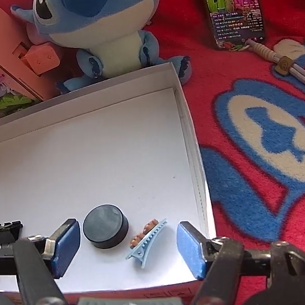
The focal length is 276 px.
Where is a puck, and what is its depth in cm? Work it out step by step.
Pixel: (105, 227)
Edge pixels: (90, 241), (121, 211)
Apparent size = sqrt((121 - 90)^2 + (241 - 211)^2) = 43 px
Physical size: about 3.2 cm
Depth = focal length * physical size / apparent size = 276 * 3.2 / 43 = 20.5 cm
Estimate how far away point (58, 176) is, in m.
0.264
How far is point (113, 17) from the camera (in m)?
0.251
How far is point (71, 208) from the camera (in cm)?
23.2
